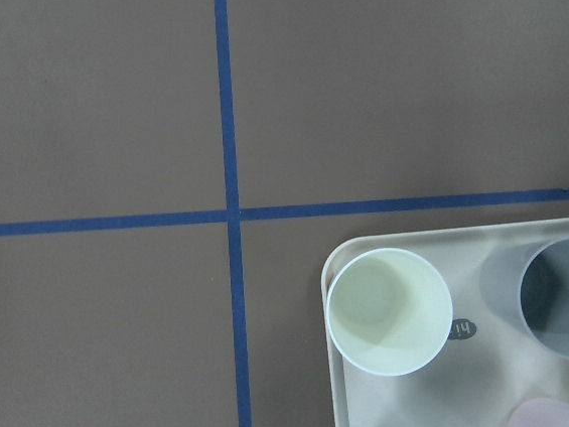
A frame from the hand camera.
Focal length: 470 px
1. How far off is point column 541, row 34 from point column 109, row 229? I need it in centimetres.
I get 38 centimetres.
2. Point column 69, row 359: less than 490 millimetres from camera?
Yes.
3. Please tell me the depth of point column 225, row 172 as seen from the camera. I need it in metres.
Its depth is about 0.37 metres.
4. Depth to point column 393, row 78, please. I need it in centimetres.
Somewhere near 38 centimetres.
